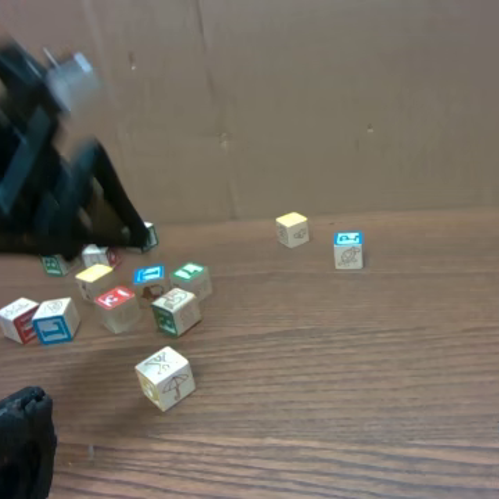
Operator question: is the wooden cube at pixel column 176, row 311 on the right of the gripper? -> no
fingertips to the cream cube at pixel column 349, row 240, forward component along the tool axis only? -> 36.9 cm
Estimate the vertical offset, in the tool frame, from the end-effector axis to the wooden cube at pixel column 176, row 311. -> 15.0 cm down
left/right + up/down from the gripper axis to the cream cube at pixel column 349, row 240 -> 6.3 cm to the right / 12.1 cm down
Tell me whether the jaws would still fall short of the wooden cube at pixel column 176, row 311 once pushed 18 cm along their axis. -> yes
